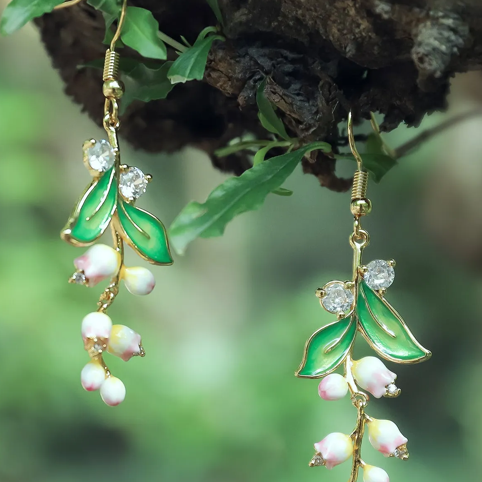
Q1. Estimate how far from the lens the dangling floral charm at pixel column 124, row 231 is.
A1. I'd say 0.143 meters.

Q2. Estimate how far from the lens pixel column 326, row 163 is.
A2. I'd say 0.159 meters.

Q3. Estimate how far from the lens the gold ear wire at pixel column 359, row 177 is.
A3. I'd say 0.148 meters.

